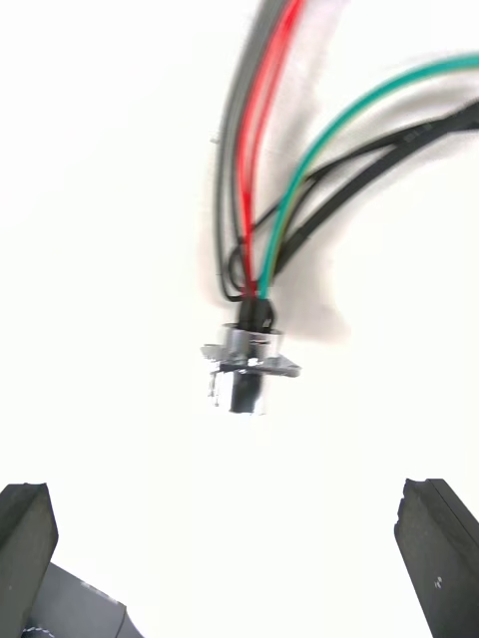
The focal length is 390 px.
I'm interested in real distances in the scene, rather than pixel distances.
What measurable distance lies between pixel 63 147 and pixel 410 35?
0.425 feet

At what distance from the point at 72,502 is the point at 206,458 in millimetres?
116

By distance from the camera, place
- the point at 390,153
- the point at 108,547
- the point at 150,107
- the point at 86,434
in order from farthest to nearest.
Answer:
1. the point at 108,547
2. the point at 86,434
3. the point at 150,107
4. the point at 390,153

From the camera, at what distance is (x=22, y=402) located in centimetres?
22.8

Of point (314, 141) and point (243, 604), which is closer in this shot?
point (314, 141)

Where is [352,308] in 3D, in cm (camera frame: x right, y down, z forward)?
(4.2, -0.3, 14.2)

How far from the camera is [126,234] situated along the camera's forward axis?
163mm

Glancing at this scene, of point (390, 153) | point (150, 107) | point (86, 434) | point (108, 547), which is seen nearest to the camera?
point (390, 153)

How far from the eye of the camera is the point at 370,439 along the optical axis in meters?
0.158

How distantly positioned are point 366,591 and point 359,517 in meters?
0.047

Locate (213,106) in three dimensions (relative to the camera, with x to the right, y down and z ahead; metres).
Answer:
(-0.008, -0.073, 0.133)

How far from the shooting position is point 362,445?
0.161 meters

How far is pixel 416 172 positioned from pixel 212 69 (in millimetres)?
75

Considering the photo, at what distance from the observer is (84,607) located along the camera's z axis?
0.945ft

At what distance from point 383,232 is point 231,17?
0.274 ft

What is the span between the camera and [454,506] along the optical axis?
81 millimetres

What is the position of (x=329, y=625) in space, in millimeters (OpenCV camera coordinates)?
(50, 165, 207)

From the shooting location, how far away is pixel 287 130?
12.8 centimetres

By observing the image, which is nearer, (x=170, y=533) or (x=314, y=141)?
(x=314, y=141)

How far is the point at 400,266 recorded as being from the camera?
13.1 centimetres

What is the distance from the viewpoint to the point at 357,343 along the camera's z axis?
0.146 meters

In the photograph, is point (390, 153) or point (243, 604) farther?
point (243, 604)

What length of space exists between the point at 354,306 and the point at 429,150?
0.055 meters
